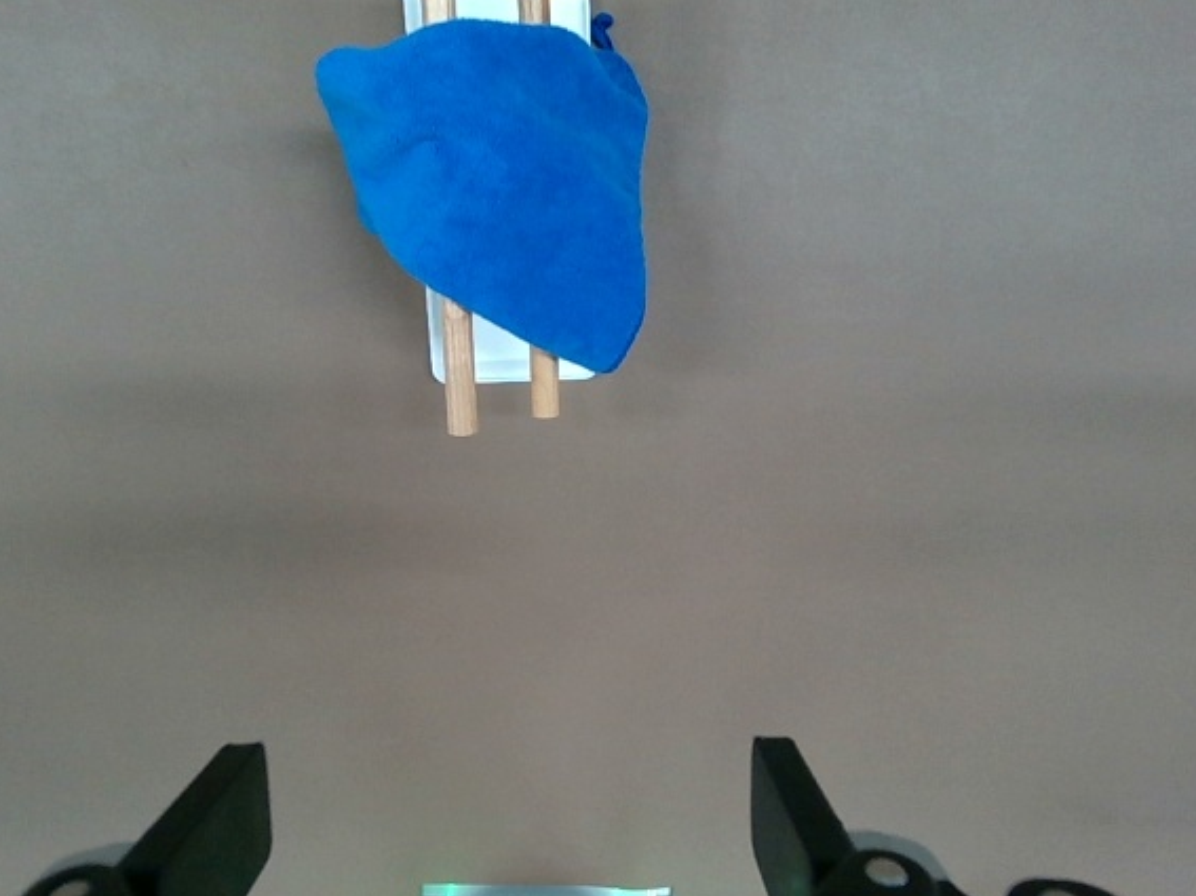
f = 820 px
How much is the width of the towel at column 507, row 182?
~13.9 cm.

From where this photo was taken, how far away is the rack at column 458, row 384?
~39.8 cm.

